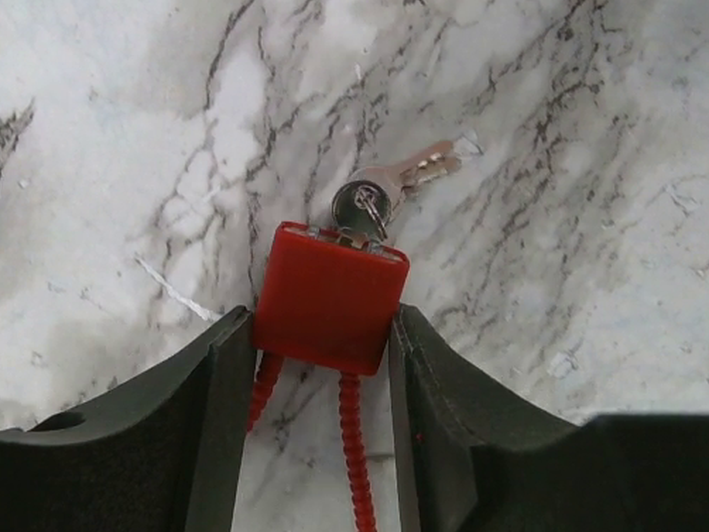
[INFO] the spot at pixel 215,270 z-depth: 15.1 centimetres
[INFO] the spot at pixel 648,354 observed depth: 16.3 centimetres
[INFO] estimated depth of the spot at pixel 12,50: 14.1 centimetres
